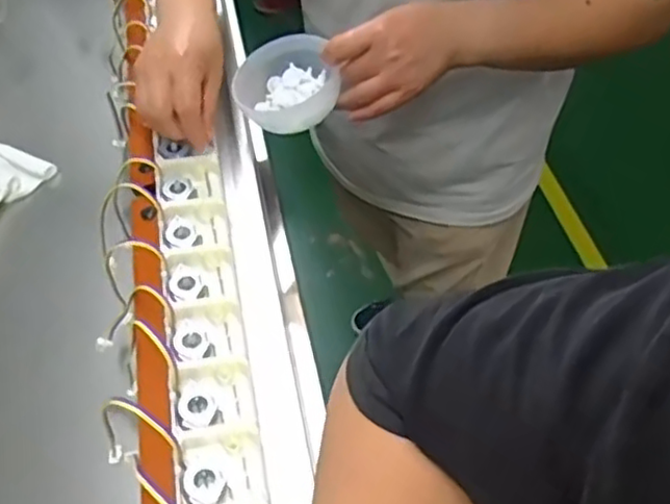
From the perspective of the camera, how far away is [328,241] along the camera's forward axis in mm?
1745

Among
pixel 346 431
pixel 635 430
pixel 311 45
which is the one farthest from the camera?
pixel 311 45

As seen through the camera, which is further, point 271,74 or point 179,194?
point 271,74

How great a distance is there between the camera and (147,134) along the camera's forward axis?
1.994ft

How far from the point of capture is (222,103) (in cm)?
61.8

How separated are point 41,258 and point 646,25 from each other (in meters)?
0.690

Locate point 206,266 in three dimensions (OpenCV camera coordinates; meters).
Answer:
(-0.096, 0.011, 0.529)

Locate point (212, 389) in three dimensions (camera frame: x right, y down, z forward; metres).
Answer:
(-0.081, 0.091, 0.467)

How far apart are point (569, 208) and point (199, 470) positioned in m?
1.481

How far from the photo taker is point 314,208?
173.6cm

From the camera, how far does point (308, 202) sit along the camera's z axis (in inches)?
68.60

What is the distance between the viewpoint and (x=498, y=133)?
0.804m

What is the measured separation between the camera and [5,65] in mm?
1004

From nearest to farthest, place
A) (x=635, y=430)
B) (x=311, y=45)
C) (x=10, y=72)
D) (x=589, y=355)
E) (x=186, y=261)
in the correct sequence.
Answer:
1. (x=635, y=430)
2. (x=589, y=355)
3. (x=186, y=261)
4. (x=311, y=45)
5. (x=10, y=72)

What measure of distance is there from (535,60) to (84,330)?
60.7cm

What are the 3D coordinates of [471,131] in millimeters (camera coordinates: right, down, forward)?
(156, -137, 803)

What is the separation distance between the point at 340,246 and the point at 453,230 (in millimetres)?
861

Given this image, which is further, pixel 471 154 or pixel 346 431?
pixel 471 154

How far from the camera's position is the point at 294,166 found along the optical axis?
171.7cm

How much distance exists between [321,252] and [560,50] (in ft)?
3.646

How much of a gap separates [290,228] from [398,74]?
113.7 centimetres

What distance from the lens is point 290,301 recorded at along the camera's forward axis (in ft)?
2.234

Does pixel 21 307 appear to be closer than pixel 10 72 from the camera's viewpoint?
Yes
